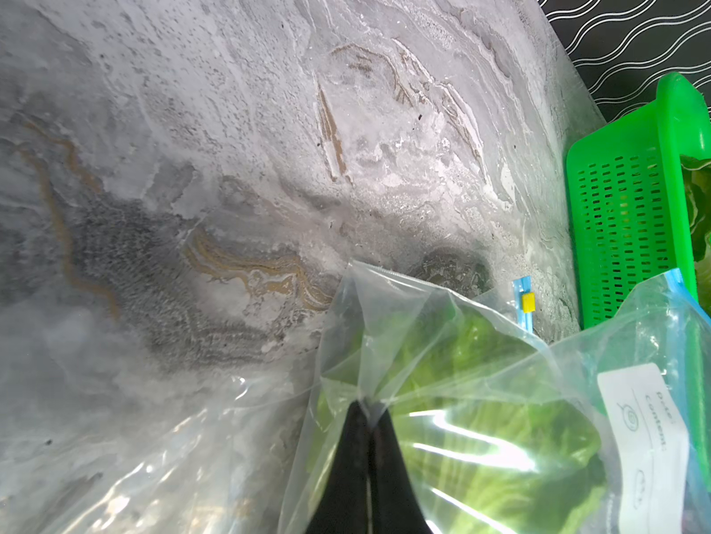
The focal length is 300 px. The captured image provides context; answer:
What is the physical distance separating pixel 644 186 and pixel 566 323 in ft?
0.489

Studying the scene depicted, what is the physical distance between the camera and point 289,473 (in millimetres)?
155

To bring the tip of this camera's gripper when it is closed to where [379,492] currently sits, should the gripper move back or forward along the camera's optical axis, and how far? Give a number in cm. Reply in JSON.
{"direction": "back", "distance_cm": 3.3}

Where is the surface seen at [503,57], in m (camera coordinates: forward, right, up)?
(0.271, 0.143, 0.189)

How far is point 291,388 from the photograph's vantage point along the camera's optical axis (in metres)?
0.156

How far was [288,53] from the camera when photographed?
0.158m

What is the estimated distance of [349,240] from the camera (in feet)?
0.574

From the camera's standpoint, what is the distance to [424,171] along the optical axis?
0.688ft

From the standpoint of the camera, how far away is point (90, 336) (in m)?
0.117

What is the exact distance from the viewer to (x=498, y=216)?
0.846 feet

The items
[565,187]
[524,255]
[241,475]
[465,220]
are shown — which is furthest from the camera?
[565,187]

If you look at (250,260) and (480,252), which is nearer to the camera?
(250,260)

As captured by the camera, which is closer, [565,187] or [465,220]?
[465,220]

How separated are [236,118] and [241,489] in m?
0.161

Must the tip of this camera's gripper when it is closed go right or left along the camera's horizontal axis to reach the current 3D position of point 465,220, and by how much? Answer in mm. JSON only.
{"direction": "right", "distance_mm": 83}

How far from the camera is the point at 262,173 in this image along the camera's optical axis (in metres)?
0.149

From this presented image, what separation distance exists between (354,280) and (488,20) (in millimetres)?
266

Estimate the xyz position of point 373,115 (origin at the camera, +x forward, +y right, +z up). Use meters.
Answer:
(0.187, 0.012, 0.091)

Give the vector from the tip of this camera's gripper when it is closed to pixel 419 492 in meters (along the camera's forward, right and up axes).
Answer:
(0.070, 0.030, -0.070)

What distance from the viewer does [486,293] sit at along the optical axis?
0.805 feet

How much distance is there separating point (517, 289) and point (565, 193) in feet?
0.506

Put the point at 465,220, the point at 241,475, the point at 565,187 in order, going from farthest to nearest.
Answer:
the point at 565,187
the point at 465,220
the point at 241,475

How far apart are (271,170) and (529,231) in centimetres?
25.5

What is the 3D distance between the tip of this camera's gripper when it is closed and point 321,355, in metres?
0.071

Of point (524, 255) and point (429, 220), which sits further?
point (524, 255)

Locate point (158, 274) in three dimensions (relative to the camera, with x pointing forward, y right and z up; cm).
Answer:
(12.8, -8.0, -0.3)

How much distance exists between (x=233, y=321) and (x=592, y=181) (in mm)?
375
